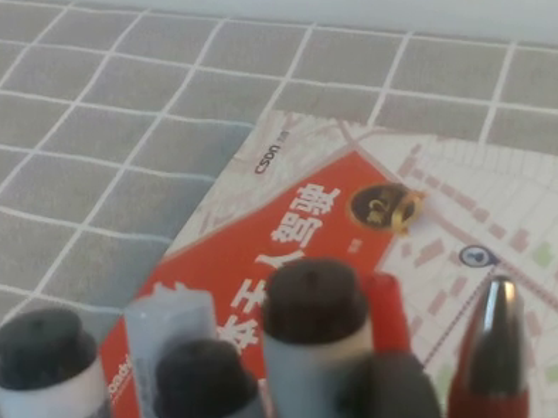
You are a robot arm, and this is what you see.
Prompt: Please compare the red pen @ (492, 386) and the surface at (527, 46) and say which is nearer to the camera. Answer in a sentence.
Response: Between the red pen @ (492, 386) and the surface at (527, 46), the one that comes first in depth is the red pen @ (492, 386).

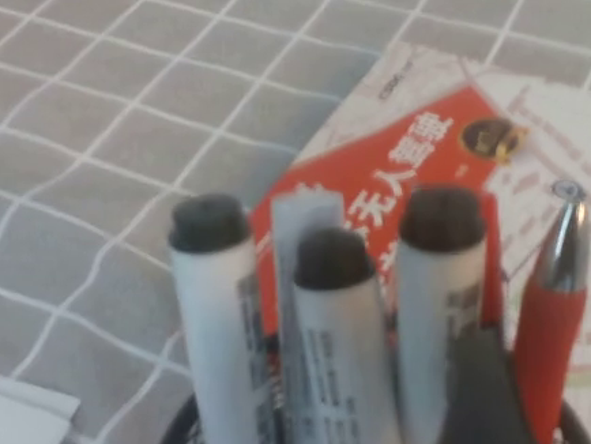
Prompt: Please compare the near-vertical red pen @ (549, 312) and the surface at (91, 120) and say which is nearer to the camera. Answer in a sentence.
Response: Between the near-vertical red pen @ (549, 312) and the surface at (91, 120), the one that comes first in depth is the near-vertical red pen @ (549, 312).

